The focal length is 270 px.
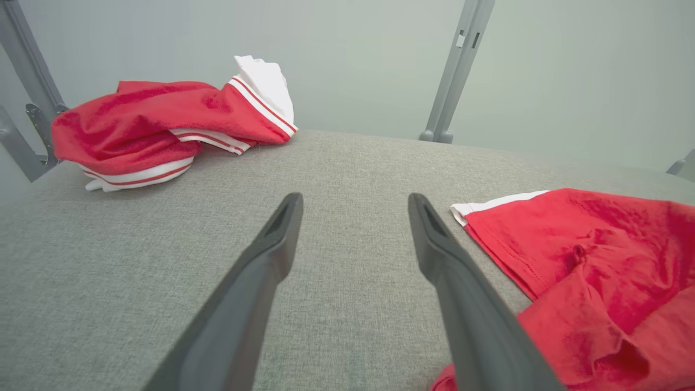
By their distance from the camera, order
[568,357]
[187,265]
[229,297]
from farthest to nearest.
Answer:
[187,265]
[568,357]
[229,297]

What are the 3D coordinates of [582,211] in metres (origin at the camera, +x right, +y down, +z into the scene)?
(0.245, 0.025, 0.266)

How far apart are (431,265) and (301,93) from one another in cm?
60.9

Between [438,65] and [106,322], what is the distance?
27.04 inches

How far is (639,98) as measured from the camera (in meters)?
0.690

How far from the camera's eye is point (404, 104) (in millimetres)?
658

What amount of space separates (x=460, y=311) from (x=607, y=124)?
3.313 feet

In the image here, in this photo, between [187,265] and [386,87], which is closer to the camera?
[187,265]

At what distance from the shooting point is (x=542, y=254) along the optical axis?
0.218 m

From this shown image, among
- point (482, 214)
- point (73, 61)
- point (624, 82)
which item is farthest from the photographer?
point (624, 82)

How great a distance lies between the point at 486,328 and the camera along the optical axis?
0.200ft

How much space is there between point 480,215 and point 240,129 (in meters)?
0.253

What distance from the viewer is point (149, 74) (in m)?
0.564

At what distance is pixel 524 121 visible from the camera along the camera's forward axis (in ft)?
2.352

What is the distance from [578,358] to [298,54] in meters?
0.625

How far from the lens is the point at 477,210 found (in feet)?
0.830

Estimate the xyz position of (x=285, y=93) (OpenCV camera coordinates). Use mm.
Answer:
(-80, -124, 347)

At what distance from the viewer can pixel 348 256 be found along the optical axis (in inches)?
8.10

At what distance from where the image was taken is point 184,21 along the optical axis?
51.2cm

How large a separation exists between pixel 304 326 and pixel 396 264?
3.20 inches

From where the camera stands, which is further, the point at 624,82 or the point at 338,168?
the point at 624,82

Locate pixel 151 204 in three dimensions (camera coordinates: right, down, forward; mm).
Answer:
(-169, 14, 224)
